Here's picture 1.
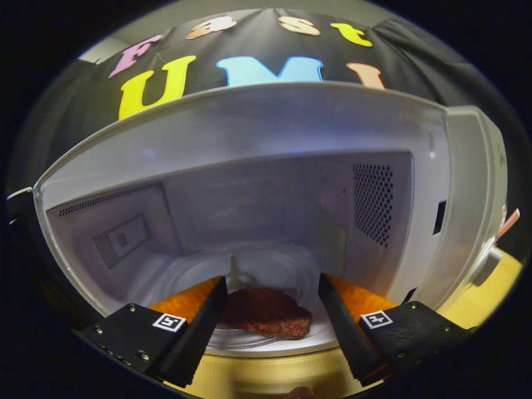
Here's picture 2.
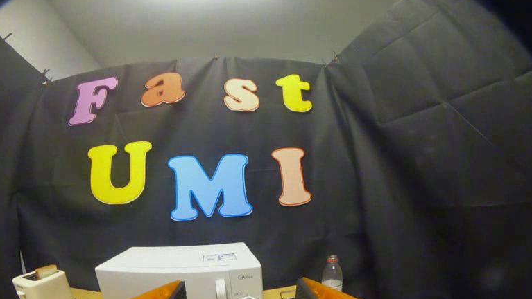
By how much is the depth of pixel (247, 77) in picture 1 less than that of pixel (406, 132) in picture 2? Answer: 240 mm
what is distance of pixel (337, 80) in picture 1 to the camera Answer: 421 mm
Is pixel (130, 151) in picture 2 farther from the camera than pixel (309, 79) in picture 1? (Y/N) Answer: Y
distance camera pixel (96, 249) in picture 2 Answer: 659 mm
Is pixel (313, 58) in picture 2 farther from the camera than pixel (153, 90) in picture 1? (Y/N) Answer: Y
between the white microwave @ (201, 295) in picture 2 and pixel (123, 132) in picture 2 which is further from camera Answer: Pixel (123, 132) in picture 2
